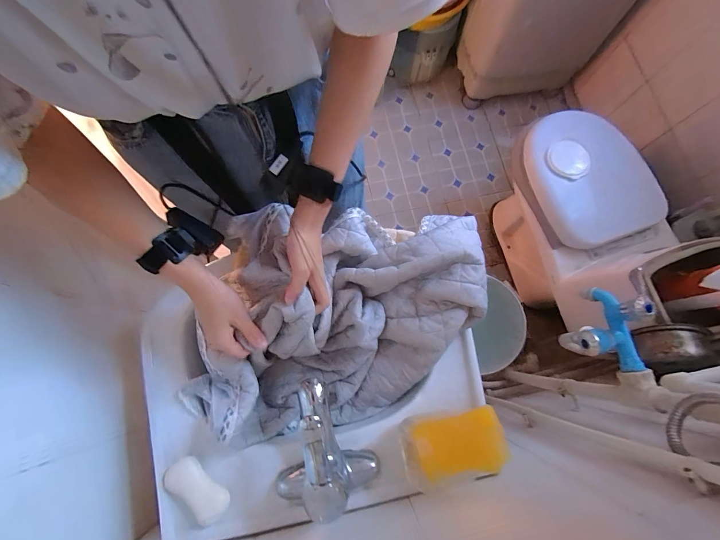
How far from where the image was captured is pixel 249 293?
17.51 inches

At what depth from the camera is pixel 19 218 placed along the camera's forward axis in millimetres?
397

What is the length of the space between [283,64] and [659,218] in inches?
43.30

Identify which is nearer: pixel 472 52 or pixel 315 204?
pixel 315 204

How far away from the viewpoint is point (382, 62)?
350 mm

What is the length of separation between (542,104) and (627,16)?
1.337 ft

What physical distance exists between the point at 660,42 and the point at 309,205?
1.479 m

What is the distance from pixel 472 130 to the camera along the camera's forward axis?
4.867ft

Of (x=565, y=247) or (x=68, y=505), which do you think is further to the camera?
(x=565, y=247)

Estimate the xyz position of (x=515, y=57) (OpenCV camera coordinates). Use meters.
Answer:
(0.594, -0.813, 1.250)

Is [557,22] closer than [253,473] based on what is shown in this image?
No

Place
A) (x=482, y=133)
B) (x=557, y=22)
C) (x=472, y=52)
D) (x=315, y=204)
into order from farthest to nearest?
(x=482, y=133) > (x=472, y=52) > (x=557, y=22) > (x=315, y=204)

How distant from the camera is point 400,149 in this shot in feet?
4.761

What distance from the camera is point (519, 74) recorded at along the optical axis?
139.1 cm

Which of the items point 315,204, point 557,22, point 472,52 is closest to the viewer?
point 315,204

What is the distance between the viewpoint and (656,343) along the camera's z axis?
2.088 ft

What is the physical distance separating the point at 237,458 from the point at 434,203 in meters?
1.174

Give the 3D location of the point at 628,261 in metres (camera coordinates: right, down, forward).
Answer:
(0.633, -0.021, 0.773)

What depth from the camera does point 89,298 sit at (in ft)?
1.637

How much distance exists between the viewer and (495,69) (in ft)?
4.274

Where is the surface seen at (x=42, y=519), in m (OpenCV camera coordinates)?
(-0.356, 0.279, 0.366)

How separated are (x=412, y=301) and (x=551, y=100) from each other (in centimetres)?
160.8

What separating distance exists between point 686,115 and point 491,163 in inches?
24.92
